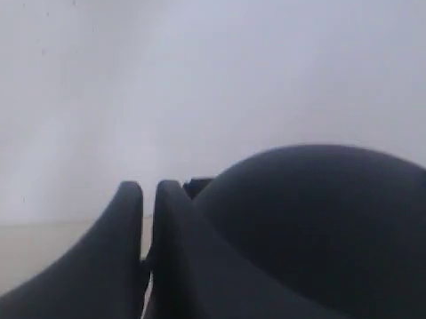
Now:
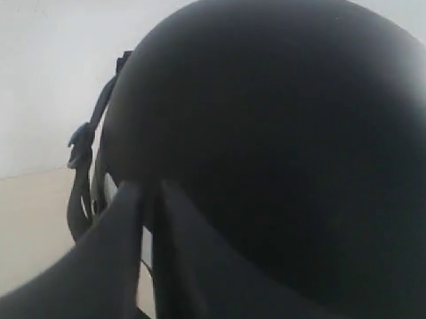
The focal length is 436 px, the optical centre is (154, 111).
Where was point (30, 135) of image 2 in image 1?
[77, 181]
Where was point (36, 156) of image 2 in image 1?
[80, 202]
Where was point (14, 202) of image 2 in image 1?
[52, 247]
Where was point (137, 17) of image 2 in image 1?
[202, 81]
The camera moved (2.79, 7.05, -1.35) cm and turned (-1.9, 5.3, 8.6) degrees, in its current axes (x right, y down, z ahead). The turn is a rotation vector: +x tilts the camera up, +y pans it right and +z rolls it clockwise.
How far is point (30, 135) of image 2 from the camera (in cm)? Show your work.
In image 1: (77, 181)
Lens distortion: small
Corrected for the turn = (77, 181) rotated by (1.9, -5.3, -8.6) degrees = (46, 181)
Disparity in y = 181 - 135 = 46 px
Pixels from centre = 181 - 111 = 70 px
Depth = (focal length * move down - pixels from centre * move ahead) / disparity = (436 * 7.05 - 70 * (-1.35)) / 46 = (3073.8 - (-94.5)) / 46 = 3168.3 / 46 = 68.9 cm
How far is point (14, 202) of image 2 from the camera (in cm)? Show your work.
In image 1: (52, 247)
Lens distortion: small
Corrected for the turn = (52, 247) rotated by (1.9, -5.3, -8.6) degrees = (31, 251)
Disparity in y = 251 - 202 = 49 px
Pixels from centre = 251 - 111 = 140 px
Depth = (focal length * move down - pixels from centre * move ahead) / disparity = (436 * 7.05 - 140 * (-1.35)) / 49 = (3073.8 - (-189)) / 49 = 3262.8 / 49 = 66.6 cm
